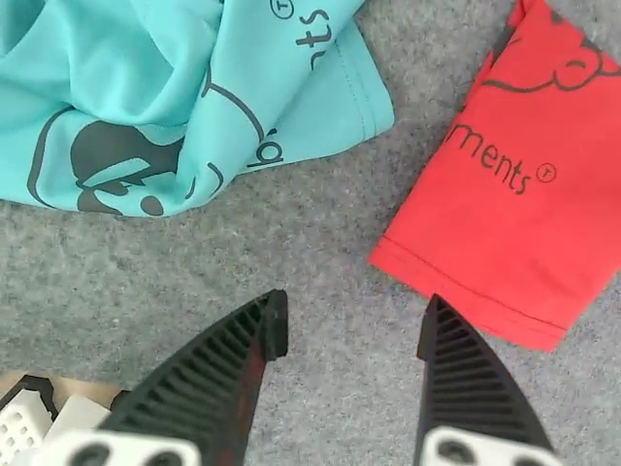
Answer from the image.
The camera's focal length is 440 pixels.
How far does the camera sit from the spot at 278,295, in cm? 13.1
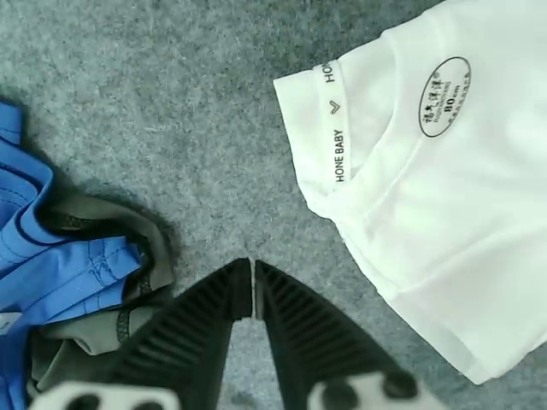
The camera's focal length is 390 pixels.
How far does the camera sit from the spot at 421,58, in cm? 16.9
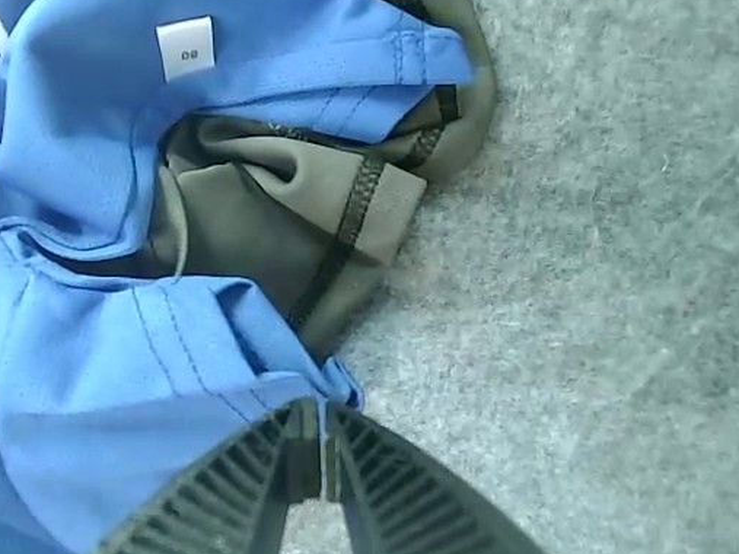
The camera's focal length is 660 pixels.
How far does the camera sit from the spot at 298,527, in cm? 21.9
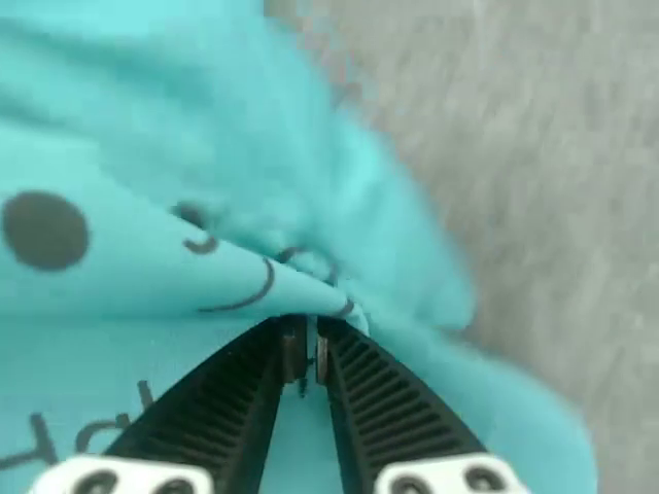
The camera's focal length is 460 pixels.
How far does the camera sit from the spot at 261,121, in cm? 12.6
